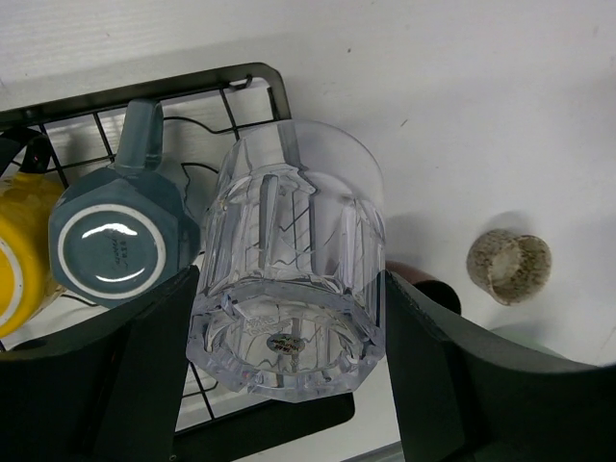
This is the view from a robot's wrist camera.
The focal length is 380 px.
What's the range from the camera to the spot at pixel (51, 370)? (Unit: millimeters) 60 mm from the camera.
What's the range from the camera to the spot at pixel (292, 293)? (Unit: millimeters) Around 107 mm.
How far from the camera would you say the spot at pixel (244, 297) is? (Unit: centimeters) Looks like 10.6 cm.
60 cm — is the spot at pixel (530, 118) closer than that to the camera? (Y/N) Y.
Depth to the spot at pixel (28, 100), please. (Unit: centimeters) 26.9 cm, roughly.
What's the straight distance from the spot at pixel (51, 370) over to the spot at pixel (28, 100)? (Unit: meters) About 0.289 m, straight-line.
